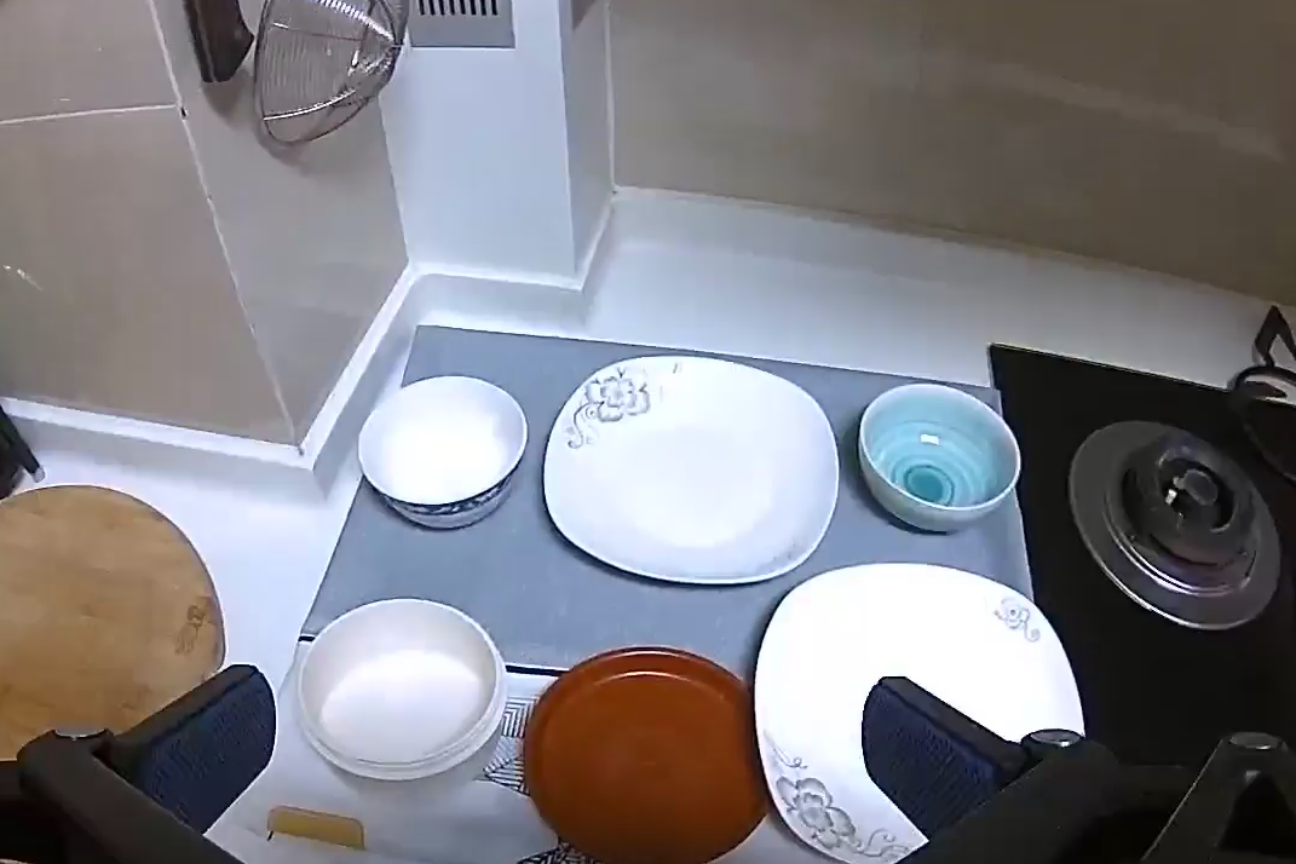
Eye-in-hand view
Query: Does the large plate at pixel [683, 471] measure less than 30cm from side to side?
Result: Yep.
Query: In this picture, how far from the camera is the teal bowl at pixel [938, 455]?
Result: 66.3cm.
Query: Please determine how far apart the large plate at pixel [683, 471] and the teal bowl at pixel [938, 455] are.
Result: 20.1cm.
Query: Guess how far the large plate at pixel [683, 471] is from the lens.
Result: 66.9cm.
